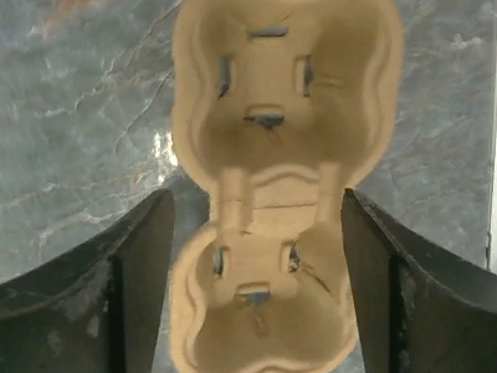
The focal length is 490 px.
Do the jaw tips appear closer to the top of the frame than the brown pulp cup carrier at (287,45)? no
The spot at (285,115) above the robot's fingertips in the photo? yes
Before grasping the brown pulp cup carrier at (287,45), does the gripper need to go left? no
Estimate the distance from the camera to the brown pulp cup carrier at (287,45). 24.9 cm
